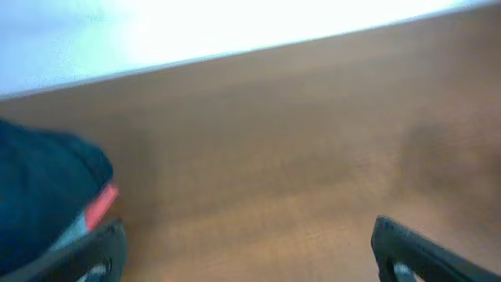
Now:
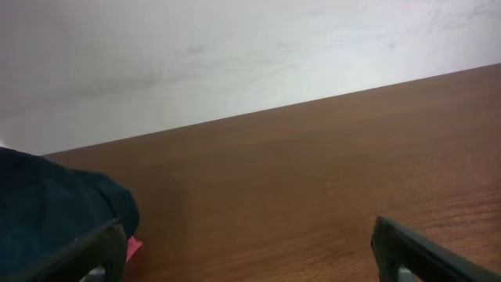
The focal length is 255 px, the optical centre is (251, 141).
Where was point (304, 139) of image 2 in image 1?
[260, 86]
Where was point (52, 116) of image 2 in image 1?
out of view
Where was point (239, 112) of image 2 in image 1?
[196, 54]
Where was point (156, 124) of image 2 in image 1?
[108, 67]
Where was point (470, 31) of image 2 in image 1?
out of view
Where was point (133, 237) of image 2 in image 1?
[109, 186]
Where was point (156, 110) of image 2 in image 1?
[106, 52]
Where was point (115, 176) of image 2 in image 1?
[75, 127]
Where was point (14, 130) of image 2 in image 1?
out of view
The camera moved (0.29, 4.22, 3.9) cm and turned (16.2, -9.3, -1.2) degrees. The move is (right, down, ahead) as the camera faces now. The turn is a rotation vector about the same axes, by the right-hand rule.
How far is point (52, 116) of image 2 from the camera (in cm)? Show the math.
Match in image 1: out of view, so can't triangulate
Depth: about 56.7 cm
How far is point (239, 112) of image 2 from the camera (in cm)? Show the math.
Match in image 1: (196, 54)
Lens distortion: small
With the camera's turn undone = (196, 54) rotated by (-16.2, 9.3, 1.2) degrees = (241, 130)
Parallax in y = 130 - 112 = 18 px
Pixels from centre = 130 - 141 = -11 px
Depth = (focal length * move down - pixels from centre * move ahead) / parallax = (255 * 4.22 - (-11) * 3.9) / 18 = (1076.1 - (-42.9)) / 18 = 1119 / 18 = 62.2 cm
